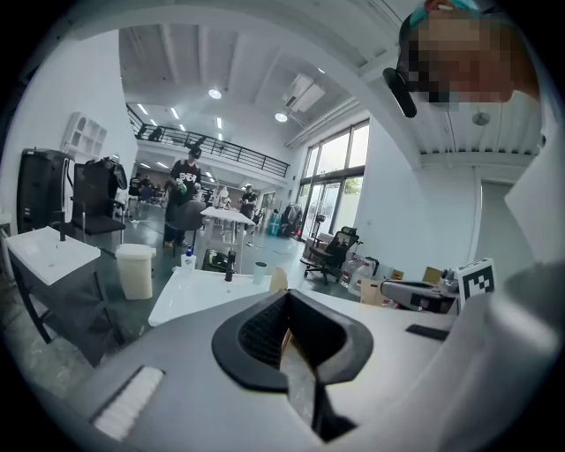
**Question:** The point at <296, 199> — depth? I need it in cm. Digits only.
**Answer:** 583.1

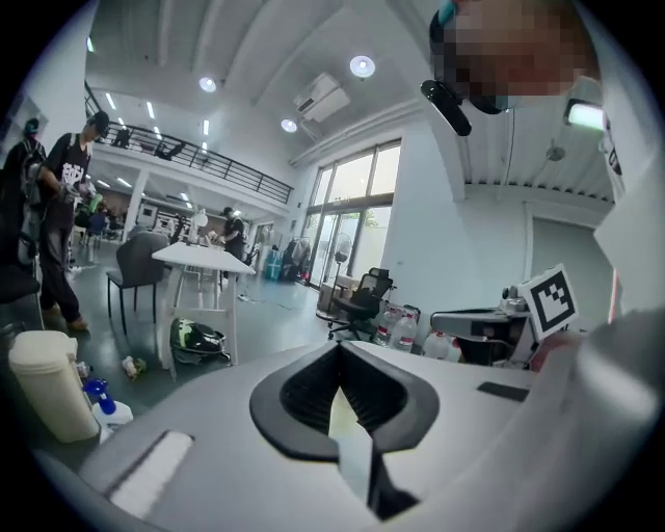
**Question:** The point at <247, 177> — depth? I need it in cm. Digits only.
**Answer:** 475.0

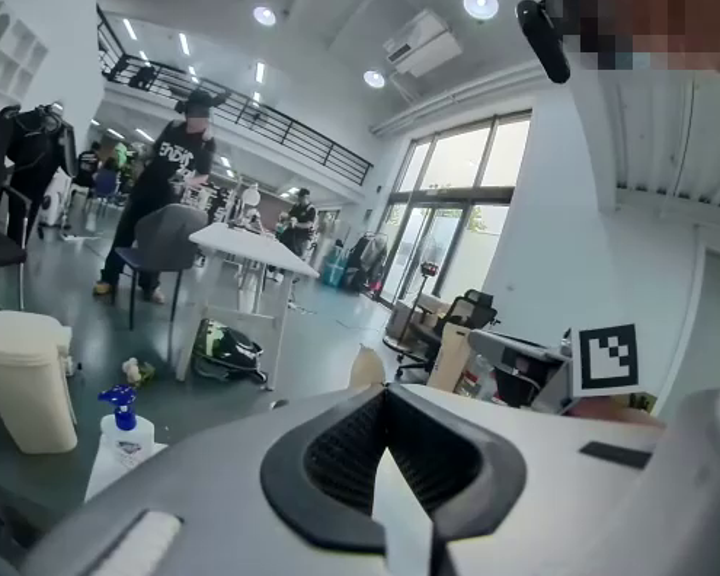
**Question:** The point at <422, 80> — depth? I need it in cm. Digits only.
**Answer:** 374.1

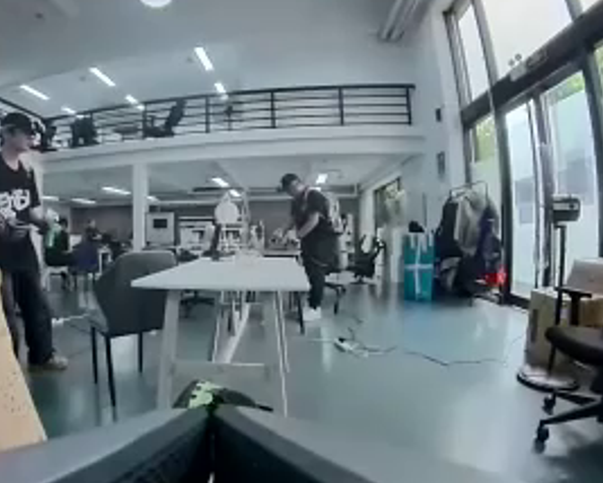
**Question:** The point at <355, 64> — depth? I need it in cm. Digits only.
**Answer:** 601.3

